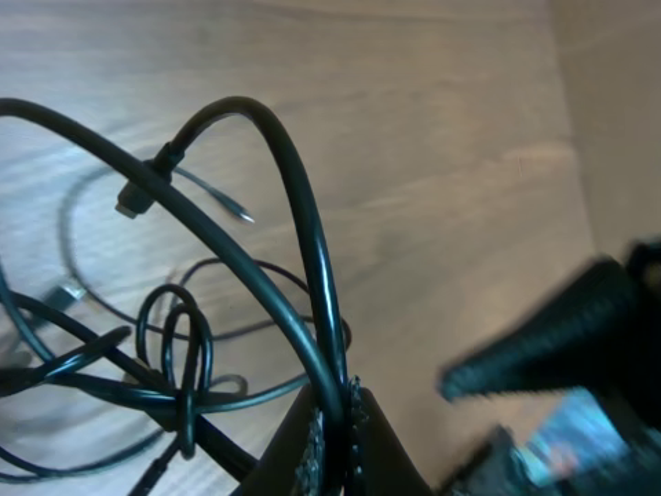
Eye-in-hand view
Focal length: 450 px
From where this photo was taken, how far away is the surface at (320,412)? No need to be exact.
The scene depth at the surface at (320,412) is 3 inches.
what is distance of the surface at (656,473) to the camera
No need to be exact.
The surface at (656,473) lies at roughly 5 inches from the camera.
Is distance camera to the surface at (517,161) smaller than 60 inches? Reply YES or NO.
YES
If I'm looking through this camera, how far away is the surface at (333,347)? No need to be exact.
The estimated depth of the surface at (333,347) from the camera is 3 inches.
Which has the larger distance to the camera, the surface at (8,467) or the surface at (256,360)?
For the surface at (8,467) versus the surface at (256,360), the deeper object is the surface at (256,360).
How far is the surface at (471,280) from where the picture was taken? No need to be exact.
The picture puts the surface at (471,280) at a depth of 24 inches.
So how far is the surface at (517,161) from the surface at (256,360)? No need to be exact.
The 3D distance between the surface at (517,161) and the surface at (256,360) comes to 20 inches.
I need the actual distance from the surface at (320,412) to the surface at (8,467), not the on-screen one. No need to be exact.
A straight line from the surface at (320,412) to the surface at (8,467) would be 13 inches long.
